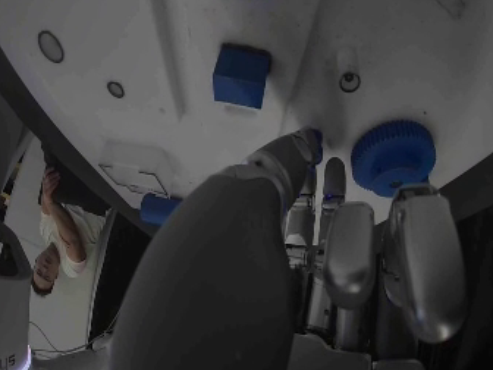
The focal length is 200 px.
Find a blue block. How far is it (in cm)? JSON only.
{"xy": [239, 74], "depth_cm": 7.1}
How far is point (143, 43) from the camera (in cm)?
7.0
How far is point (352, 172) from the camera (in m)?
0.134
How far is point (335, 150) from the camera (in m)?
0.138
